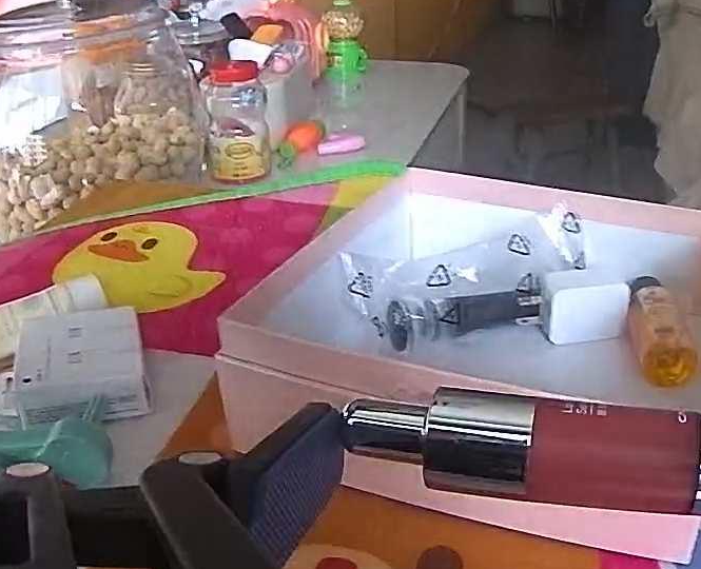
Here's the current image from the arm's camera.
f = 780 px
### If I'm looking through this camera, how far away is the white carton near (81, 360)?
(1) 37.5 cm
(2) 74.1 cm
(1)

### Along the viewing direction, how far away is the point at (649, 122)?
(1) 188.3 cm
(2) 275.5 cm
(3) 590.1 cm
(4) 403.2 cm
(1)

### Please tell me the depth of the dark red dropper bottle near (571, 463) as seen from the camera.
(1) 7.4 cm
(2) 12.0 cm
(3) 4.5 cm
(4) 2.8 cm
(2)

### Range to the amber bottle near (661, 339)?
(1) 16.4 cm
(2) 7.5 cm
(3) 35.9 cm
(3)

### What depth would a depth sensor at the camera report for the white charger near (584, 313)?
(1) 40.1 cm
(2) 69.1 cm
(1)

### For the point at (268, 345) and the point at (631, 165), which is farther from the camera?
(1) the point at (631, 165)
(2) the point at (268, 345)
(1)

